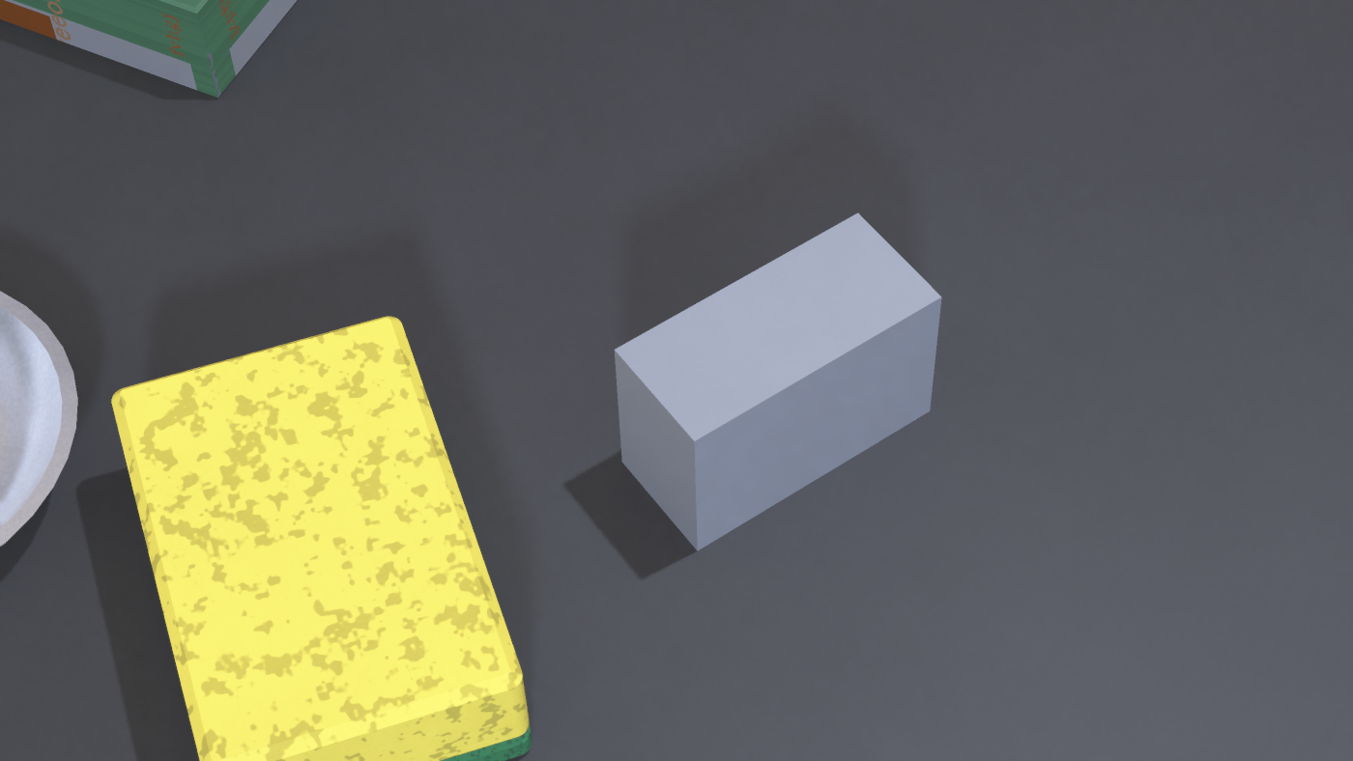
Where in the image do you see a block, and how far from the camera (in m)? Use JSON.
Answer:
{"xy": [777, 379], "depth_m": 0.441}

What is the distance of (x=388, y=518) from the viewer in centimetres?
43.6

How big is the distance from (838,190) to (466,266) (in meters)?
0.080

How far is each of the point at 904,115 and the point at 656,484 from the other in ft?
0.374

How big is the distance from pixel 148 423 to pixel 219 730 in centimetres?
6.7

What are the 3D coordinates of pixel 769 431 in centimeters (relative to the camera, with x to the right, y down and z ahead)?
(1.7, 0.9, 44.7)

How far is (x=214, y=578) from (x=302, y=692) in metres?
0.029

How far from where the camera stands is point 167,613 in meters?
0.426

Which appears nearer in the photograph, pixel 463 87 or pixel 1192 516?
pixel 1192 516

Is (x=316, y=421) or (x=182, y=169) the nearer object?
(x=316, y=421)

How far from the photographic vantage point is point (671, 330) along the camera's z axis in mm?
448

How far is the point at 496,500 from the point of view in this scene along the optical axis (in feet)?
1.542

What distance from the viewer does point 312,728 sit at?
0.411m

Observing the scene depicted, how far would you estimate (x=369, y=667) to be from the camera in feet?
1.370

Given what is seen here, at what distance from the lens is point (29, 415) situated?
476 mm

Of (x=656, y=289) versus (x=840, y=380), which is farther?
(x=656, y=289)

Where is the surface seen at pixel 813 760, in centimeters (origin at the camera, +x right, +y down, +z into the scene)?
(2.4, 6.8, 43.5)

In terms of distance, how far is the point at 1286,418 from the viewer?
0.478m
